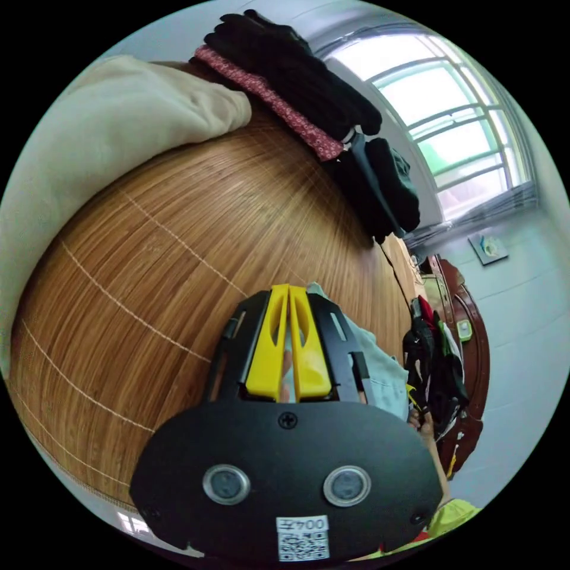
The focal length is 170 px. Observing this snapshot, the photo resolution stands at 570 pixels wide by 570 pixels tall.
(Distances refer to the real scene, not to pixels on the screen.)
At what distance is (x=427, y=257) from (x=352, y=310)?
2383 mm

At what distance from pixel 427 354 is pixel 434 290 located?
134.7 cm

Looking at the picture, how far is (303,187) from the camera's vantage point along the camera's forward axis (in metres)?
0.302

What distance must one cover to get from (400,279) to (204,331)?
0.928 metres

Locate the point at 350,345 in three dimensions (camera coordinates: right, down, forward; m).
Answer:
(0.032, 0.028, 0.079)

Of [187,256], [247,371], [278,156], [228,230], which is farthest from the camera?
[278,156]

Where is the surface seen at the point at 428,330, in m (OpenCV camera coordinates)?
(0.791, 0.220, 0.723)

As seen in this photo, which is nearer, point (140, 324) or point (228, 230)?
point (140, 324)

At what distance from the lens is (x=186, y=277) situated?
0.420 feet

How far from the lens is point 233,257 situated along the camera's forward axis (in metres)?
0.164

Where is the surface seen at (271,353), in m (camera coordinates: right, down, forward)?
(-0.007, 0.029, 0.075)

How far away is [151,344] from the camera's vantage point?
0.318ft

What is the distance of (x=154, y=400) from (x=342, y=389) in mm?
130

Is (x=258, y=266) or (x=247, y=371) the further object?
(x=258, y=266)

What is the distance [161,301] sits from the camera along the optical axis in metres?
0.110

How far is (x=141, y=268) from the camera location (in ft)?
0.337

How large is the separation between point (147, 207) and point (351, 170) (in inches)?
19.77

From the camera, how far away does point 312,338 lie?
83mm

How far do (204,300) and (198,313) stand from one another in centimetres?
1.3

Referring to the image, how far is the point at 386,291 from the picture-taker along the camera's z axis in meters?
0.513

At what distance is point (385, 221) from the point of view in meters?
0.474

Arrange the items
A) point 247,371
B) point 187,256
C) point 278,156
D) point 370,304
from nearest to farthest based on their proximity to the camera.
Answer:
point 247,371, point 187,256, point 278,156, point 370,304

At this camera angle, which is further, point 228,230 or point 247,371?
point 228,230
